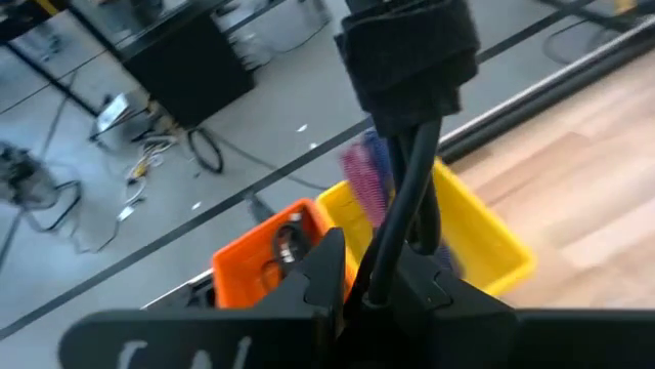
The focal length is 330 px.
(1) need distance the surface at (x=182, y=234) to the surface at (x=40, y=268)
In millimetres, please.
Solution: Straight line: 1093 mm.
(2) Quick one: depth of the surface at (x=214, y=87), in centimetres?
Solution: I'd estimate 214.8 cm.
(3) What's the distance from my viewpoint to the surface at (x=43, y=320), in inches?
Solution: Close to 68.8 in.
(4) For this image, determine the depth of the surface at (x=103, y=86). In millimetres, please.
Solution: That's 2916 mm.
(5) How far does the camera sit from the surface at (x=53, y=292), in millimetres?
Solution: I'd say 1843 mm.
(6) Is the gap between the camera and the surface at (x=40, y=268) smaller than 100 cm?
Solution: No
